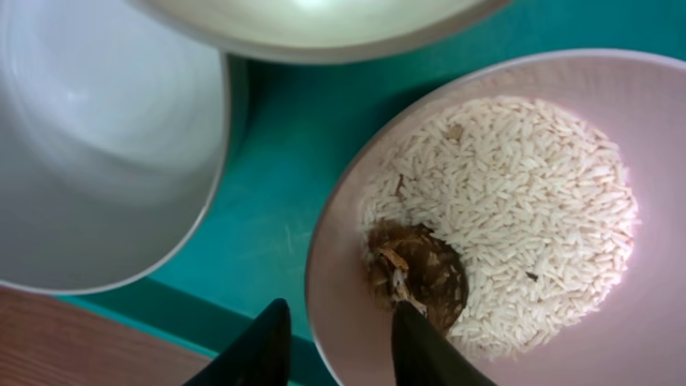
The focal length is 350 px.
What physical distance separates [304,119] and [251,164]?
0.03 m

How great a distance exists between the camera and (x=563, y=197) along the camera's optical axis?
11.5 cm

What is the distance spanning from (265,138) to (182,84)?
3.5 centimetres

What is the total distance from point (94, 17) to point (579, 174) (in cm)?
17.1

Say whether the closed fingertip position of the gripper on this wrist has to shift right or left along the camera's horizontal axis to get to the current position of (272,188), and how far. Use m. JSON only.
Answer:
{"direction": "left", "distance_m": 0.026}

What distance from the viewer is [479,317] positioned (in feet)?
0.41

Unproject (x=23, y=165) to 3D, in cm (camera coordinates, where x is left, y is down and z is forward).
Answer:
(11.9, -1.0, 12.9)

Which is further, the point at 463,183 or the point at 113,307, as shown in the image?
the point at 113,307

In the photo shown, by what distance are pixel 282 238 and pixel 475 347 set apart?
0.08 meters

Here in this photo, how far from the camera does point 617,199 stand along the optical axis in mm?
113

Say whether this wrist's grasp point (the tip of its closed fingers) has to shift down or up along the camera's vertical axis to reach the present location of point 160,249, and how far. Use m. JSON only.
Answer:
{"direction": "up", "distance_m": 0.018}

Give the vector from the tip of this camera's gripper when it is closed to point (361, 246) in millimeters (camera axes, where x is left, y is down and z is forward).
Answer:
(-8, -16, 28)

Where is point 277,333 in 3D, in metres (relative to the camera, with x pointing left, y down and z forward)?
(0.014, 0.032, 0.079)

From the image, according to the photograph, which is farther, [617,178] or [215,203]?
[215,203]

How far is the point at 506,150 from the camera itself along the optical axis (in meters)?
0.11

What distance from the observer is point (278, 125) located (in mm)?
127

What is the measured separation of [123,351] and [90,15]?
0.15m

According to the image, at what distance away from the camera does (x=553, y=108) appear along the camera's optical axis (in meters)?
0.11

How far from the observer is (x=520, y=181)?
115 mm

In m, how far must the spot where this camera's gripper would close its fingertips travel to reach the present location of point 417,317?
0.02

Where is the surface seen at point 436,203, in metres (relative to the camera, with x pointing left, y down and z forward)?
(-0.033, 0.004, 0.120)

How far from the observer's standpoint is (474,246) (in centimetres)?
12.0

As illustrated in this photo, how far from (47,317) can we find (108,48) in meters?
0.14

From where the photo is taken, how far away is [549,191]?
0.12 metres
